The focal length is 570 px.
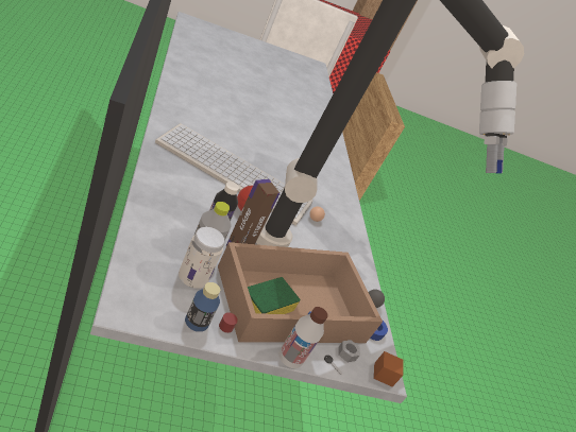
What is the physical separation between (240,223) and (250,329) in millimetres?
259

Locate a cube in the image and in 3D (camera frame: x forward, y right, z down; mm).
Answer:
(388, 368), at (1143, 198, 304)

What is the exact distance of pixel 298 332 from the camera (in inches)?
41.57

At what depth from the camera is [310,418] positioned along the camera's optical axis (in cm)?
201.4

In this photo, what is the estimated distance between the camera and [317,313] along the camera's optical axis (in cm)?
103.8

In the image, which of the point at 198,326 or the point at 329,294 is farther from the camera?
the point at 329,294

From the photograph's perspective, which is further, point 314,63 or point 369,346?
point 314,63

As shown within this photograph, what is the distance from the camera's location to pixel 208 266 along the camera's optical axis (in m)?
1.116

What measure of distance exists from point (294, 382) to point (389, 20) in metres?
1.455

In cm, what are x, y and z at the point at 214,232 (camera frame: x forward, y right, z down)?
(111.9, -14.7, 3.4)

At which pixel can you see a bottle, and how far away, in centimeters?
[203,308], 103.4 centimeters

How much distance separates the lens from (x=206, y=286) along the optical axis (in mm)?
1034

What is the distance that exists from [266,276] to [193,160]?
40.1 centimetres

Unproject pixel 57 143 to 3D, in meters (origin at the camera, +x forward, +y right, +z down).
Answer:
(2.599, -1.079, -0.340)

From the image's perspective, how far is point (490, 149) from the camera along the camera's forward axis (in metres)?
1.211

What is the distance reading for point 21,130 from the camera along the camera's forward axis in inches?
101.18

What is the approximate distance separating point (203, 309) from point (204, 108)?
0.861 metres

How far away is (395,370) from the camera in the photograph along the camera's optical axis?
114.7 centimetres

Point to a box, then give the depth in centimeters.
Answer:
(255, 212), 119.4 centimeters

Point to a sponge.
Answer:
(273, 297)
